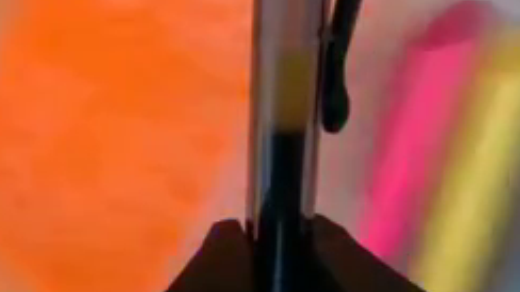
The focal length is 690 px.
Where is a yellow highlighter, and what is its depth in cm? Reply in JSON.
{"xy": [497, 126], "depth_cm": 15.1}
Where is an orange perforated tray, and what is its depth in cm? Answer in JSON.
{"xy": [54, 135], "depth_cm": 22.5}
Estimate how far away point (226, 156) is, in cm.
19.2
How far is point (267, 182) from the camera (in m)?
0.091
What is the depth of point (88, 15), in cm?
22.0
